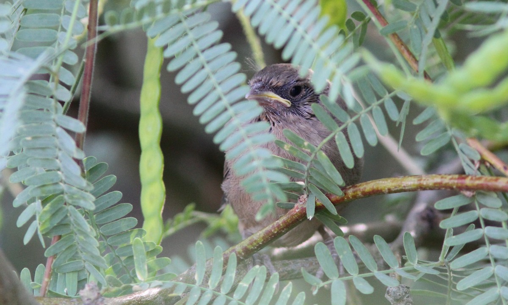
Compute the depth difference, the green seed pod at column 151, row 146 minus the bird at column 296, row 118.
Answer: -7.3 cm
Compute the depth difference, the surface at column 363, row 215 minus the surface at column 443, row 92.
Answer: 34.1 cm
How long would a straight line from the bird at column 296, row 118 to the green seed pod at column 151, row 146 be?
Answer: 9.8 cm
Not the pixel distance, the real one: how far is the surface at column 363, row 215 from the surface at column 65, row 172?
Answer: 32.0 cm
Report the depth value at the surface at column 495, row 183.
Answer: 25.3 cm
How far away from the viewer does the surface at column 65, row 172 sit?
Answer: 25.1 cm
